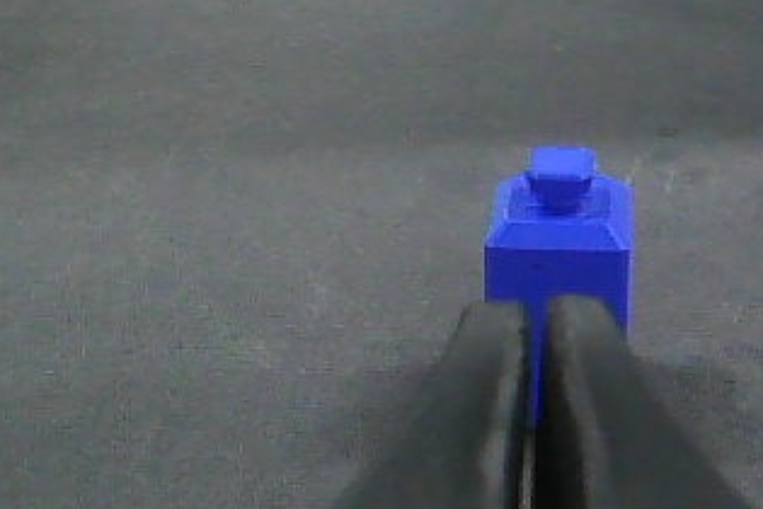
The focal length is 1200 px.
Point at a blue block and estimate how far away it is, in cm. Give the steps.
Position in the image: (563, 226)
Endpoints: (485, 282), (628, 282)
Size in the image = 628 - 485 = 143 px
True size ≈ 4.6 cm
Depth = focal length × true size / size in the image = 1200 × 4.6 / 143 = 38.6 cm
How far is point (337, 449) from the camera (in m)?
0.400
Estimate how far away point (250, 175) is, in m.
0.594
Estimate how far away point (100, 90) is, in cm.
69.7
